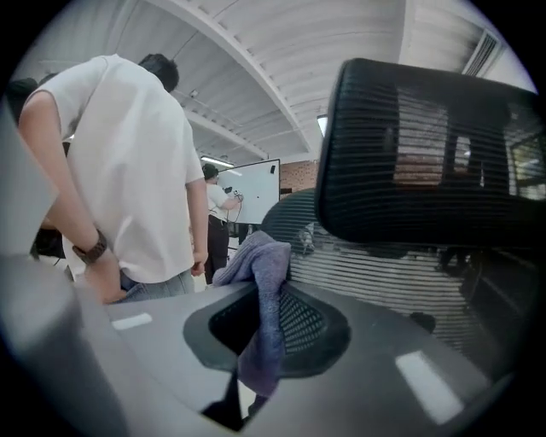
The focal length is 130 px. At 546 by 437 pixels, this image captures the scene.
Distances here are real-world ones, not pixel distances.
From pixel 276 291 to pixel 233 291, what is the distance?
0.03 meters

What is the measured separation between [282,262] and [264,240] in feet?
0.07

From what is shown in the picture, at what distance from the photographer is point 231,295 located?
70mm

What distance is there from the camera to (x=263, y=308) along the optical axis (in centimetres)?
8.6

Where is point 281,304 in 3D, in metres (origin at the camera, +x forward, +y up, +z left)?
(0.088, -0.070, -0.007)

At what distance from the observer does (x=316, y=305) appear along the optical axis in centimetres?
5.9

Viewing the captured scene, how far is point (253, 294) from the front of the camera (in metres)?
0.08

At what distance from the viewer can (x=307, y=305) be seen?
0.205ft

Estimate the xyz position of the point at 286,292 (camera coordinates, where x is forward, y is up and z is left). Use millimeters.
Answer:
(83, -56, -10)

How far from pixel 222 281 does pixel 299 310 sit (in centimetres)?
6.5

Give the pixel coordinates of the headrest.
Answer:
(426, 154)

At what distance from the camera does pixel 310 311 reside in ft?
0.19

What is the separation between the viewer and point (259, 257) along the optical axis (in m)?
0.09

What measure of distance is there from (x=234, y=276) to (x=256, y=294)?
0.075 ft

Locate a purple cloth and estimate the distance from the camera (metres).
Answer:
[255, 257], 0.092 metres

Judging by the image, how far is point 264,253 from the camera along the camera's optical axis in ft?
0.30
